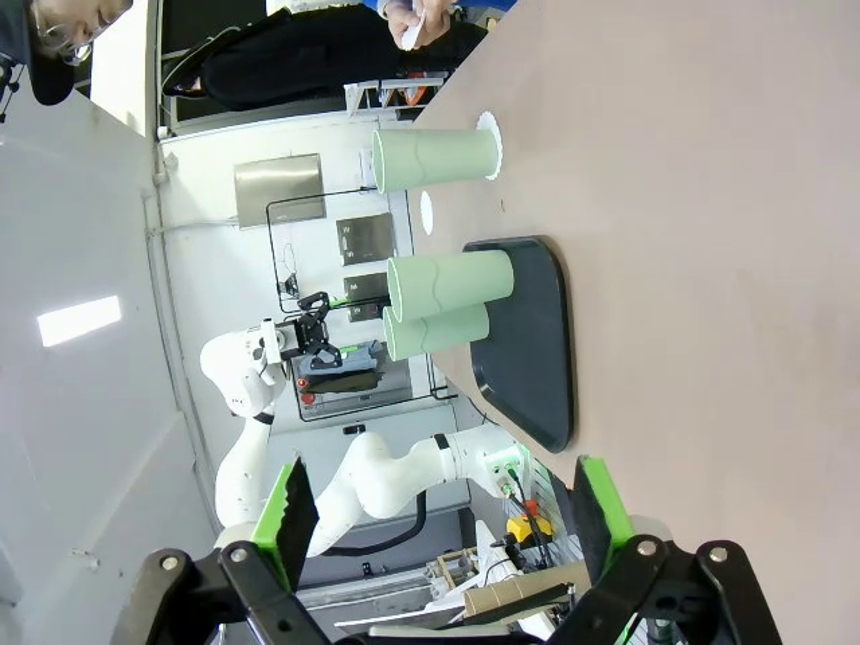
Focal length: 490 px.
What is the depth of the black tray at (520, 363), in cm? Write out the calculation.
Actual size ≈ 26.7 cm
Edge pixels: (511, 238), (528, 433)
Apparent size = √((528 − 511)² + (433 − 238)²) = 196 px
Depth = focal length × actual size ÷ apparent size = 490 × 26.7 ÷ 196 = 66.8 cm
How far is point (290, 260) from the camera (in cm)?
414.5
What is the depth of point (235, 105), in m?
2.16
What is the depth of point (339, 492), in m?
1.05
